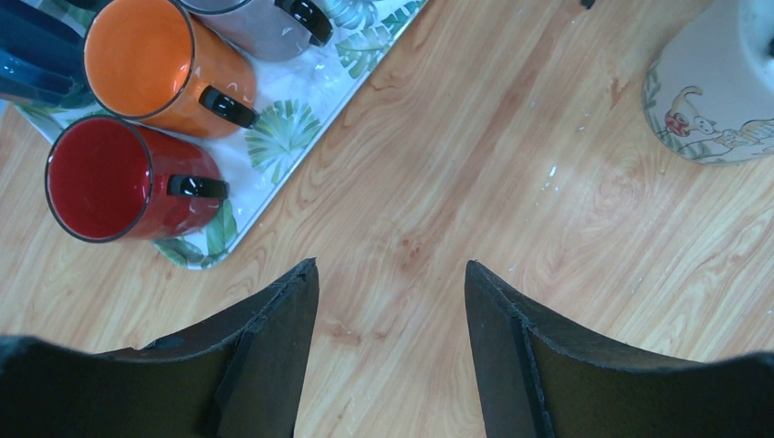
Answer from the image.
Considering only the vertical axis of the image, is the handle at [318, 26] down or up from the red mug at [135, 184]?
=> up
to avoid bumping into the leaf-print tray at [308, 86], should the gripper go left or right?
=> right
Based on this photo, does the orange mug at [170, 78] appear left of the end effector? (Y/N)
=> Y
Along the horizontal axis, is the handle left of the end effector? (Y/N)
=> Y
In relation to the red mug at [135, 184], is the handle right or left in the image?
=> right
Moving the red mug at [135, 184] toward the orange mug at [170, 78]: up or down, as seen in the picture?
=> up
